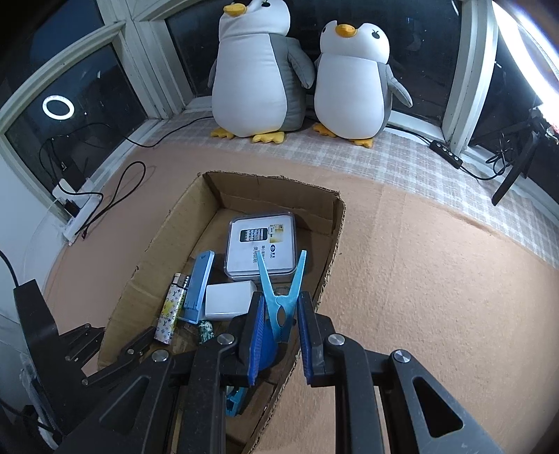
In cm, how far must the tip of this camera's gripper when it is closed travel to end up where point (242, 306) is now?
6.9

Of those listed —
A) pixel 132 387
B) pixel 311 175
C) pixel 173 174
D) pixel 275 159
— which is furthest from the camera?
pixel 173 174

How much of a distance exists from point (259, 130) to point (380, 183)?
219 millimetres

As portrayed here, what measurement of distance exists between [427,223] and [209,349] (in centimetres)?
27.1

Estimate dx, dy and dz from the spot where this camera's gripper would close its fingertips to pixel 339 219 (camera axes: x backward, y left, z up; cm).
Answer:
(-4.8, -4.9, 5.5)

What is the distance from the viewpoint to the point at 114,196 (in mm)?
348

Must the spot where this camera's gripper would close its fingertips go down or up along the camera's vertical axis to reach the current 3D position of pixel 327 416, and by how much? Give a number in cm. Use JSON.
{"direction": "down", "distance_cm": 12.4}

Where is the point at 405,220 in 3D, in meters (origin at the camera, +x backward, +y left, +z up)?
(-0.234, -0.154, 0.026)

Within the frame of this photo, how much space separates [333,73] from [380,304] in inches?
12.10

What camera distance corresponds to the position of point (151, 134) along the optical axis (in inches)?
18.68

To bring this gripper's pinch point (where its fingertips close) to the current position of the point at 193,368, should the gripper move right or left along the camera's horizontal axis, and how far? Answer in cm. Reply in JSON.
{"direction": "left", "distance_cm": 3.0}

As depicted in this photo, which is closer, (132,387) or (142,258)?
(132,387)

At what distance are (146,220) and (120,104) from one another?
42.4 centimetres

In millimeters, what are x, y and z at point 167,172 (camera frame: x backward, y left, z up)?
(-352, 215, 132)

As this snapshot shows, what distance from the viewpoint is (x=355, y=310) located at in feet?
0.639

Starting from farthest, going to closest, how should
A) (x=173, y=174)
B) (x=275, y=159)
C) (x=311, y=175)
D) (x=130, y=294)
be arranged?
(x=173, y=174) > (x=275, y=159) > (x=311, y=175) > (x=130, y=294)

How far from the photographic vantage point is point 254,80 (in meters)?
0.263

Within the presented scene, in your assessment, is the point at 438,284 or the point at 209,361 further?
the point at 438,284

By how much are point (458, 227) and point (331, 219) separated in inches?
7.28

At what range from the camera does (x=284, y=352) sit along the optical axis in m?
0.178

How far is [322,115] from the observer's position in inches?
11.69

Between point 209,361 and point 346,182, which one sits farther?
point 346,182

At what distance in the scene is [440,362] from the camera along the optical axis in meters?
0.149

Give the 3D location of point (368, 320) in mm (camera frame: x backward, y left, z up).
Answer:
(-187, -85, -76)

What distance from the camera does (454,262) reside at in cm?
19.7

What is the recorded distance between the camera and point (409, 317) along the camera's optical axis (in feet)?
0.591

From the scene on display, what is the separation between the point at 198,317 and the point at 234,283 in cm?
5.0
